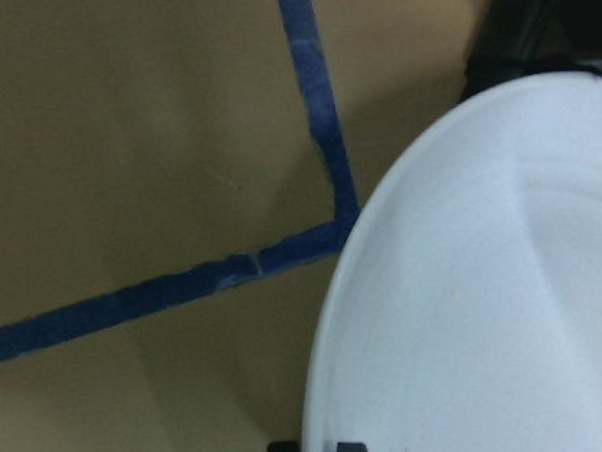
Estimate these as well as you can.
Compute the depth of pixel (240, 285) in camera coordinates. Measure in inches.
7.8 inches
Find the depth of pixel (598, 445). Measure in inches.
8.1 inches
depth from camera for pixel (272, 430)
Measure in inches.
8.1 inches
Give the 3D distance separating pixel (563, 14) and pixel (245, 26). Measure in inches.
4.1 inches
Along the viewing direction, how far away is pixel (245, 26) (inches)?
7.3 inches
How far does pixel (563, 14) lie from the point of view of this shot (inches)?
8.3 inches
Could you estimate how far pixel (279, 303) is from the camera (inches)?
8.0 inches
